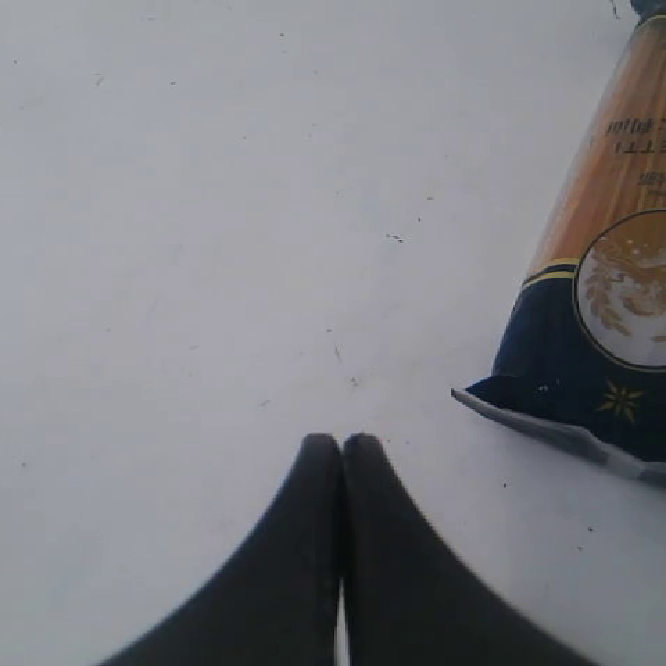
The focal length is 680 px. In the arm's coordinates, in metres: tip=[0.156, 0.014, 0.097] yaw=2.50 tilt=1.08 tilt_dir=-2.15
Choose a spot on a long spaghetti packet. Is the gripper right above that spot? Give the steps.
Long spaghetti packet: pixel (662, 262)
Spot straight below the gripper: (384, 654)
Error right in the image ≈ 0.108 m
Error up in the image ≈ 0.119 m
Image right, in the arm's axes = (cos(yaw), sin(yaw)) = (cos(2.50), sin(2.50)) = (-0.801, 0.598)
Image up, in the arm's axes = (-sin(yaw), cos(yaw)) = (-0.598, -0.801)
Move = error right × image right + error up × image up = 0.108 × (-0.801, 0.598) + 0.119 × (-0.598, -0.801) = (-0.158, -0.031) m
Target = tip + move = (0.156, 0.014) + (-0.158, -0.031) = (-0.002, -0.017) m
Distance to move = √((-0.158)² + (-0.031)²) = 0.161 m
Lined up (within 0.02 m)? 0.161 ≥ 0.02, so no
